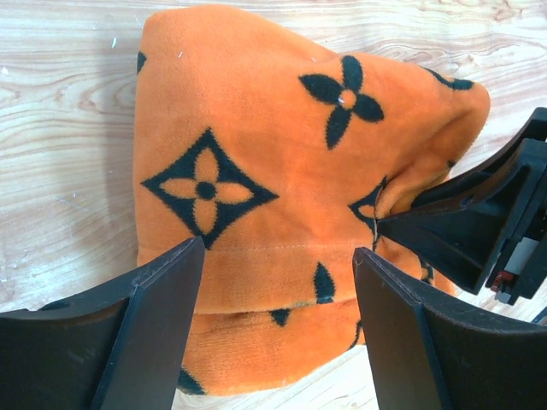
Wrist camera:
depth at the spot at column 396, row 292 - 9.2 centimeters
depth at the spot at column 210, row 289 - 17.5 centimeters
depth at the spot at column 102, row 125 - 21.3 centimeters
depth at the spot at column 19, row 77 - 19.3 centimeters
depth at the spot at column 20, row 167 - 19.1 centimeters
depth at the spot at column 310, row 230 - 20.0 centimeters
